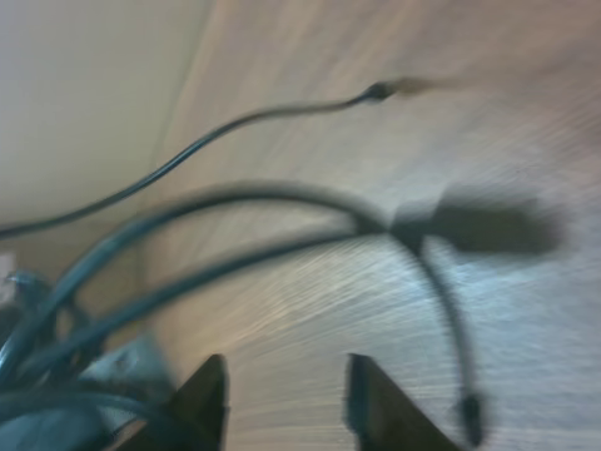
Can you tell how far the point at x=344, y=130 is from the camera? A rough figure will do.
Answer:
28cm
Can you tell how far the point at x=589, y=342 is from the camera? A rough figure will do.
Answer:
16cm
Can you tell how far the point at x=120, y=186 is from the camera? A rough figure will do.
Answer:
81cm
